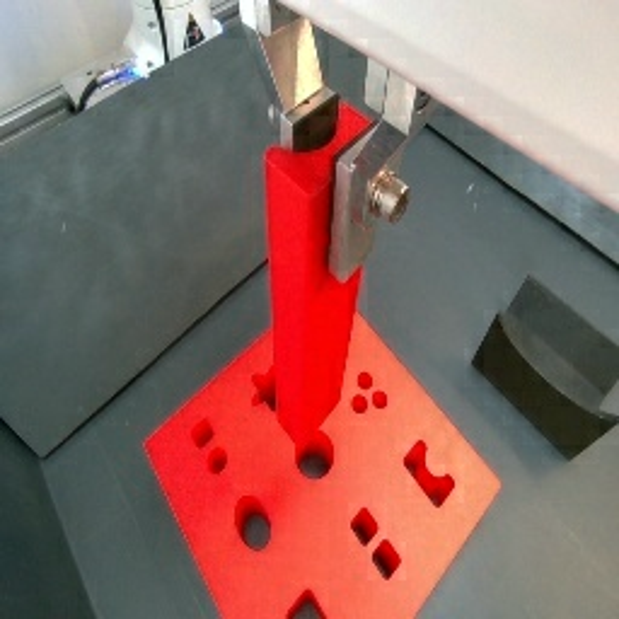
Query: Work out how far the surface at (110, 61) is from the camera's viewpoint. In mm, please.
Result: 643 millimeters
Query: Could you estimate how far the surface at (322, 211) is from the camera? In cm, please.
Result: 13.0 centimeters
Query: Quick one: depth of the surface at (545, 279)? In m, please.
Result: 0.486 meters
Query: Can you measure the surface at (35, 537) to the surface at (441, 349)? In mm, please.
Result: 428 millimeters
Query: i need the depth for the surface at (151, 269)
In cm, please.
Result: 40.3 centimeters
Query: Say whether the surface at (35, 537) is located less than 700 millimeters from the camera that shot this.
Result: Yes
